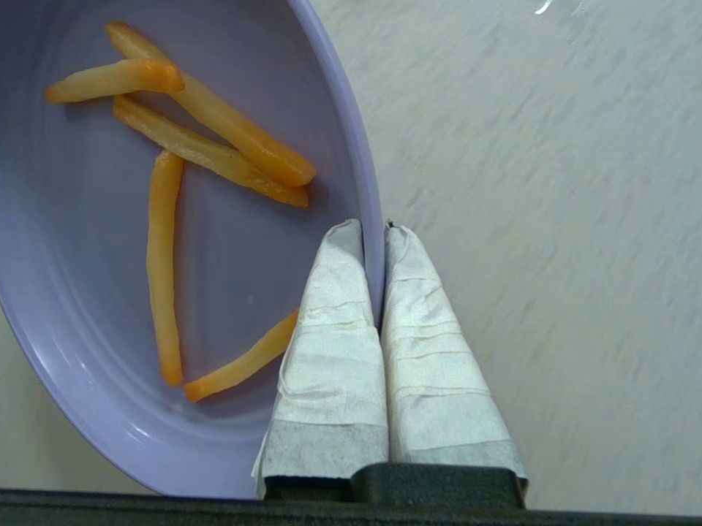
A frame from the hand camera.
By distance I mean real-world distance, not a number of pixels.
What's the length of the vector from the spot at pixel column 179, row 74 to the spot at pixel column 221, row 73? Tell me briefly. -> About 1.7 centimetres.
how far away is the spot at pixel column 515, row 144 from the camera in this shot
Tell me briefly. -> The depth is 20.7 centimetres.
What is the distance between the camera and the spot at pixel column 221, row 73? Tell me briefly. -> It's roughly 16.1 centimetres from the lens.
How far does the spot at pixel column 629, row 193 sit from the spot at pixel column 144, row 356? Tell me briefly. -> 22.0 centimetres
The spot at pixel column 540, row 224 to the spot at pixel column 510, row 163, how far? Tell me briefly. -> That's roughly 3.0 centimetres.
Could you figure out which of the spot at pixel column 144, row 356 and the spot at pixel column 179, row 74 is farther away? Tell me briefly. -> Probably the spot at pixel column 144, row 356.
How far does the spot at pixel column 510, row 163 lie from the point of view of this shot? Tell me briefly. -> Roughly 20.9 centimetres from the viewpoint.
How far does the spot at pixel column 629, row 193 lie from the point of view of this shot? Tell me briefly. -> Somewhere near 20.1 centimetres.
